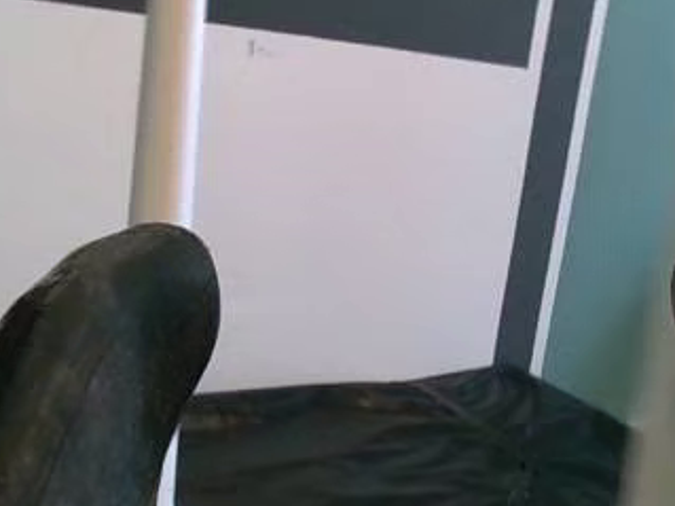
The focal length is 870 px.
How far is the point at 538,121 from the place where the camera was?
0.96 meters

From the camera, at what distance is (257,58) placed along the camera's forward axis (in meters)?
0.74

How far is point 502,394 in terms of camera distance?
3.109 ft

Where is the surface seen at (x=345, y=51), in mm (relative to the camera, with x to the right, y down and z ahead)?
(9, -190, 802)

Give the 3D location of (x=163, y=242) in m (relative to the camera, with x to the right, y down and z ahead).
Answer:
(-0.019, -0.001, 0.093)

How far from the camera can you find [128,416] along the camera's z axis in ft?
0.25

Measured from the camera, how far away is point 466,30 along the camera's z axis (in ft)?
2.86

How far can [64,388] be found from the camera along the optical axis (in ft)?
0.22

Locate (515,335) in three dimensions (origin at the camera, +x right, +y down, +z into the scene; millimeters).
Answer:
(212, 98, 1009)

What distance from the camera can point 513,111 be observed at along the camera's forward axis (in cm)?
93.7

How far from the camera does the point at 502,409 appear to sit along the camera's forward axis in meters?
0.91

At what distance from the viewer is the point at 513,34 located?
35.81 inches
